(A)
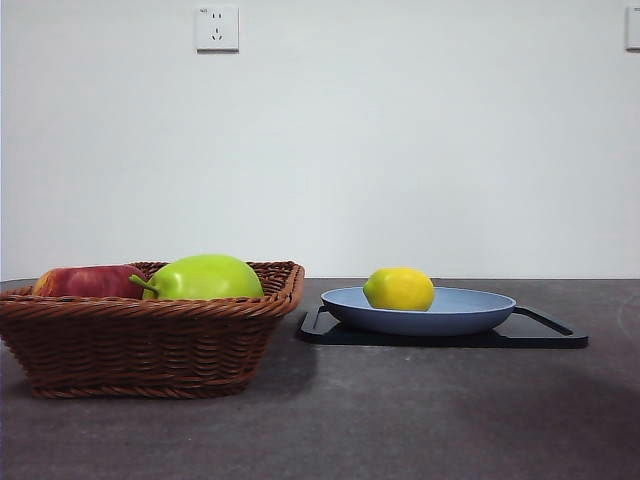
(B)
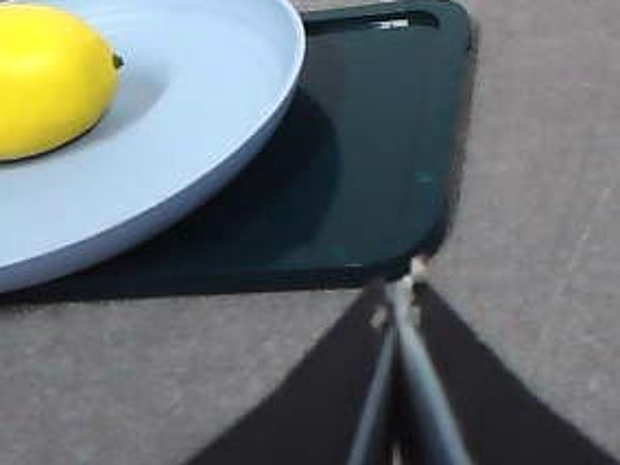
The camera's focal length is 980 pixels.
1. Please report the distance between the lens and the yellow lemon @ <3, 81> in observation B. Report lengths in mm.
~351 millimeters
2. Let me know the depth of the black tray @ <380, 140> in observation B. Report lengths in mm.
~352 millimeters
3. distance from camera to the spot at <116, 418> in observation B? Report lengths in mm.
~292 millimeters
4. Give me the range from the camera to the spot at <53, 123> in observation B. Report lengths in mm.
~364 millimeters
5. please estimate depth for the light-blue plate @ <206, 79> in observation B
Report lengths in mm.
~395 millimeters
